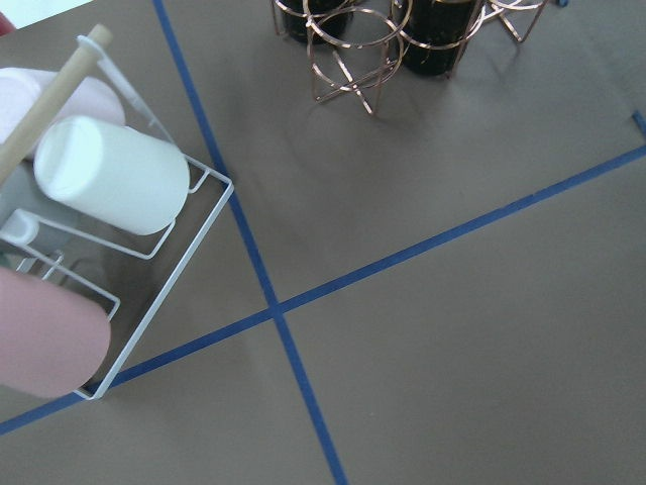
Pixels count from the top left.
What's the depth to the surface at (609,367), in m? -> Depth: 0.412 meters.
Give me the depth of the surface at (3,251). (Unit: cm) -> 34.0 centimeters.
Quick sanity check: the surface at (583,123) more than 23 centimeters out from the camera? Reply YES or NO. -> YES
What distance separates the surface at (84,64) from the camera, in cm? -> I'd estimate 27.4 centimeters.
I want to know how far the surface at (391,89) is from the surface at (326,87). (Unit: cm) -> It comes to 6.6 centimeters.
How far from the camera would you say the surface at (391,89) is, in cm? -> About 48.1 centimeters.
